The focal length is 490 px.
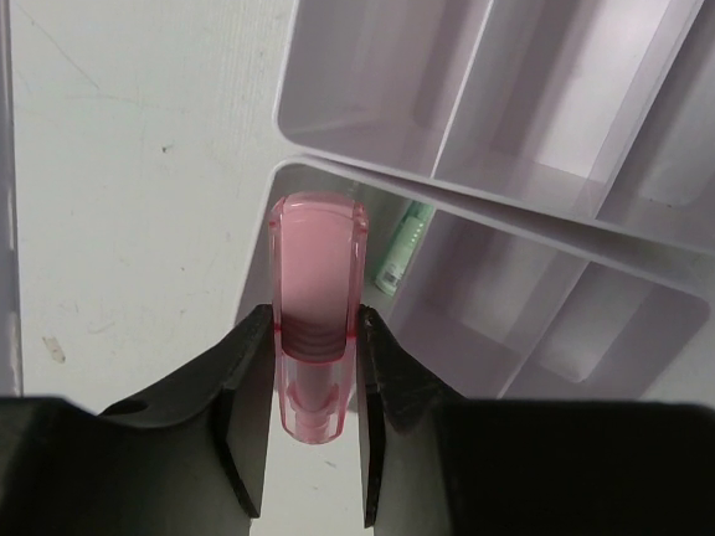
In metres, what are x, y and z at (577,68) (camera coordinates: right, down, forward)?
(0.101, -0.091, 0.226)

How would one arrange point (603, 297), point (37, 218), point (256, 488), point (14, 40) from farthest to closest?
point (37, 218) > point (14, 40) > point (603, 297) > point (256, 488)

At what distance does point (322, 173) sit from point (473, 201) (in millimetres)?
51

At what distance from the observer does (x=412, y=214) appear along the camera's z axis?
0.877 feet

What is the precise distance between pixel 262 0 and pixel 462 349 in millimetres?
230

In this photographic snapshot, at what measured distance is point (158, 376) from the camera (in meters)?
0.418

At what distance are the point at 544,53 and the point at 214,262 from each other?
0.248 meters

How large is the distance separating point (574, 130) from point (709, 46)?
5.8 centimetres

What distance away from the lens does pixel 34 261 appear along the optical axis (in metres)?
0.442

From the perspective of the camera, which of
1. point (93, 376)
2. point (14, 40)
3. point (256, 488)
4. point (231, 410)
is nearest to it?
point (231, 410)

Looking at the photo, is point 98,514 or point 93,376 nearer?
point 98,514

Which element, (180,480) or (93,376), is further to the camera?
(93,376)

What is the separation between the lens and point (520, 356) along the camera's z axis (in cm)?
27.1

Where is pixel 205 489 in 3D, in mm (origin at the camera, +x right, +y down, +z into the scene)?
(-22, 32, 69)

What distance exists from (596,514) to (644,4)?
0.245m

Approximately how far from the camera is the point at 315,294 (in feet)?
0.451

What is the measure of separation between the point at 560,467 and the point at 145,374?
0.448 m

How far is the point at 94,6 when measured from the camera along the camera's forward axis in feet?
1.073

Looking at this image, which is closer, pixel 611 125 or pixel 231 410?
pixel 231 410

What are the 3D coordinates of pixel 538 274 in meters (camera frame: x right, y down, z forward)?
(0.095, 0.004, 0.262)

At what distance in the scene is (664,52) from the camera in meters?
0.213

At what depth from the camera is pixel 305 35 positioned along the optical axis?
0.141m

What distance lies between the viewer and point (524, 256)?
262mm
